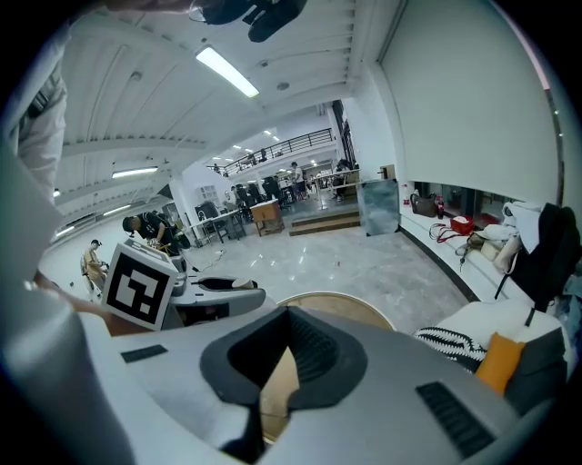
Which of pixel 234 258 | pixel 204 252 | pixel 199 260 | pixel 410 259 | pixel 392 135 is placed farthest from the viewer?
pixel 204 252

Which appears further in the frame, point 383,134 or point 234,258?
point 234,258

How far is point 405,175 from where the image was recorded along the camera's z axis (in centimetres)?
144.8

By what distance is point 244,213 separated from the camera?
3943mm

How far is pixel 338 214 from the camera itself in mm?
2700

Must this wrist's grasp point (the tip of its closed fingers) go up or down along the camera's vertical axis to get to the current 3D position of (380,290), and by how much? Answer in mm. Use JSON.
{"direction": "down", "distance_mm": 414}

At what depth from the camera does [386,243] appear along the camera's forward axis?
1591 millimetres

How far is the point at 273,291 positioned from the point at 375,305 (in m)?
0.952

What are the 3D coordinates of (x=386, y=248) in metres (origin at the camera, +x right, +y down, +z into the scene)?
(1.193, 0.166, 1.495)

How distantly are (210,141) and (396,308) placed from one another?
4754mm

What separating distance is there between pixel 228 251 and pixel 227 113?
117.47 inches

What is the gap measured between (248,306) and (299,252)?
6.141 ft

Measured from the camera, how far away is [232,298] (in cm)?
14.8

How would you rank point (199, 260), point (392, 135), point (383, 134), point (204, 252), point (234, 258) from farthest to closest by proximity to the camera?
point (204, 252)
point (199, 260)
point (234, 258)
point (383, 134)
point (392, 135)

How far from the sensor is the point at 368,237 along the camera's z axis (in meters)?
1.887

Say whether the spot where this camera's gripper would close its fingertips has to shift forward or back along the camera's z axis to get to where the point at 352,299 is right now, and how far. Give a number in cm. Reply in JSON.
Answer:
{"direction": "forward", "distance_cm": 43.7}

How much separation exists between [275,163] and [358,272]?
4156mm

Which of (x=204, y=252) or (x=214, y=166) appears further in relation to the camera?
(x=214, y=166)

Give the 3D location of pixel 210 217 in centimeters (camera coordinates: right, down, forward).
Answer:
(-250.2, -54.6, 386.9)

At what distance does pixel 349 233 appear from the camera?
2.186 metres

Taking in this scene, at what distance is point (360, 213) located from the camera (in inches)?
86.00

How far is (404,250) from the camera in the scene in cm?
134.8

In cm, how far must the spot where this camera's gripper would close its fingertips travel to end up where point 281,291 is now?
134.7

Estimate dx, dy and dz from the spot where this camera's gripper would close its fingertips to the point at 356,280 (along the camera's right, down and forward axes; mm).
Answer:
(626, 378, 1090)

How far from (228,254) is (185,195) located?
9.673ft

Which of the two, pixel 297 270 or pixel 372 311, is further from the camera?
pixel 297 270

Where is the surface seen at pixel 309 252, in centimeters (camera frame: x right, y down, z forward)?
(26.7, 25.8, 193.9)
